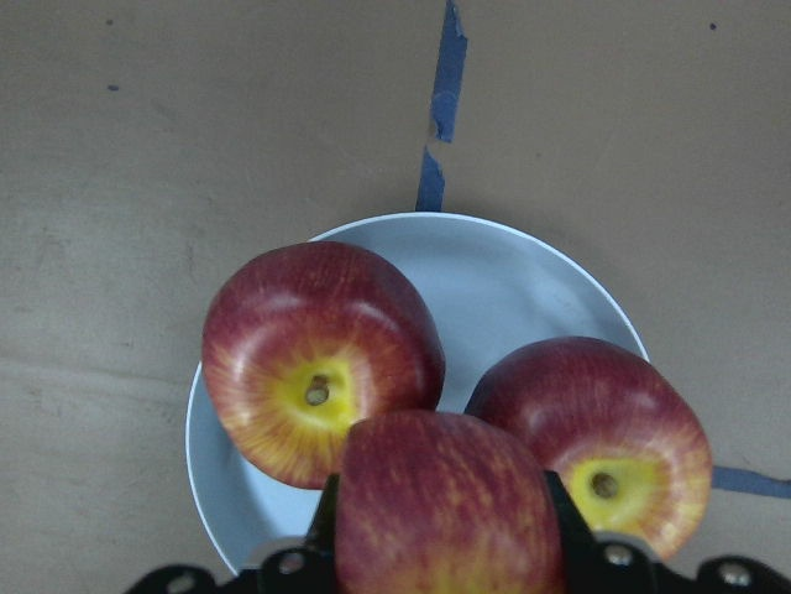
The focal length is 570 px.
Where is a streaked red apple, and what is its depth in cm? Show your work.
Pixel: (446, 510)
Opposite edges: (338, 501), (550, 501)
Apparent size = 550 - 338 = 212 px
Actual size ≈ 4.6 cm
Depth = focal length * actual size / apparent size = 570 * 4.6 / 212 = 12.4 cm
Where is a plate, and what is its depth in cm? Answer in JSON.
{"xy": [501, 291], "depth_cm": 22.1}
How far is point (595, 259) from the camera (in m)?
0.225
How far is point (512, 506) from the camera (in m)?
0.119
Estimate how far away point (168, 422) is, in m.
0.241
